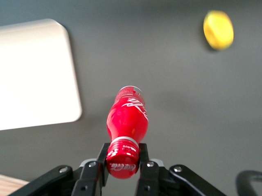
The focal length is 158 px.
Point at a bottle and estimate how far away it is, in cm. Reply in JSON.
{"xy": [127, 123], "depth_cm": 15.2}
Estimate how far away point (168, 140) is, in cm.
43.9
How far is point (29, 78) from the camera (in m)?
0.43
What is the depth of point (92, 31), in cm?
40.5
